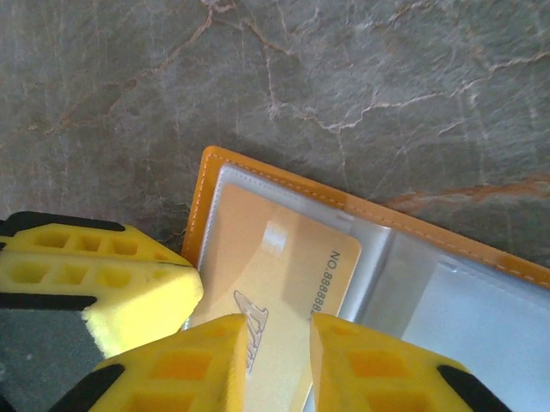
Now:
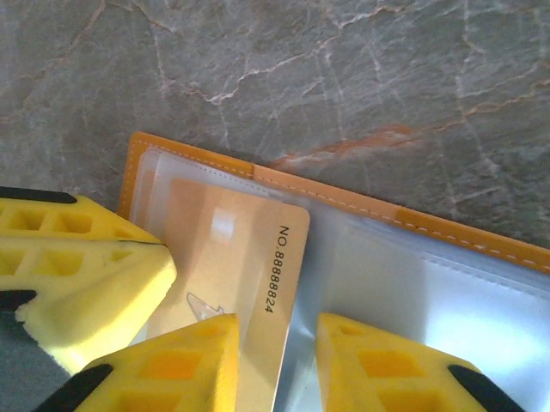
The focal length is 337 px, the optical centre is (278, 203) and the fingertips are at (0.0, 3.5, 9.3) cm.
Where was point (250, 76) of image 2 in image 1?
[377, 109]
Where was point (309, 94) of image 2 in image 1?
[447, 134]
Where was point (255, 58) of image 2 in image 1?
[385, 91]
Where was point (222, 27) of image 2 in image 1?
[348, 55]
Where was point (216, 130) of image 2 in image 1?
[331, 158]
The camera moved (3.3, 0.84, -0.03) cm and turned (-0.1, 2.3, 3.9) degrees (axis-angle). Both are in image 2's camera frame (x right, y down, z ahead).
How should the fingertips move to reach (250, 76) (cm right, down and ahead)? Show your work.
Same point in image 1: (377, 109)
Lens distortion: small
Corrected for the turn = (377, 109) rotated by (0.1, -2.3, -3.9) degrees = (356, 103)
Disparity in x = 356 - 250 = 106 px
Pixels from centre = 356 - 278 = 78 px
Depth = (focal length · move right - pixels from centre · move ahead) / disparity = (337 · 3.3 - 78 · (-0.03)) / 106 = (1112.1 - (-2.34)) / 106 = 1114.44 / 106 = 10.5 cm
Right of the camera = (x - centre x) · depth / focal length = (250 - 278) · 10.5 / 337 = -0.9 cm
Down from the camera = (y - centre y) · depth / focal length = (76 - 203) · 10.5 / 337 = -4.0 cm
Offset = (right, down, depth) - fingertips = (-0.9, -4.0, 10.5) - (0.0, 3.5, 9.3) = (-0.9, -7.5, 1.2) cm
Between the fingers? no
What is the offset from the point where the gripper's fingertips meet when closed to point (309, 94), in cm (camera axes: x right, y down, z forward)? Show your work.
Same point in image 1: (447, 134)
Lens distortion: small
Corrected for the turn = (447, 134) rotated by (0.1, -2.3, -3.9) degrees = (426, 124)
Disparity in x = 426 - 309 = 117 px
Pixels from centre = 426 - 278 = 148 px
Depth = (focal length · move right - pixels from centre · move ahead) / disparity = (337 · 3.3 - 148 · (-0.03)) / 117 = (1112.1 - (-4.44)) / 117 = 1116.54 / 117 = 9.5 cm
Right of the camera = (x - centre x) · depth / focal length = (309 - 278) · 9.5 / 337 = 0.9 cm
Down from the camera = (y - centre y) · depth / focal length = (94 - 203) · 9.5 / 337 = -3.1 cm
Offset = (right, down, depth) - fingertips = (0.9, -3.1, 9.5) - (0.0, 3.5, 9.3) = (0.9, -6.6, 0.2) cm
Between the fingers? no
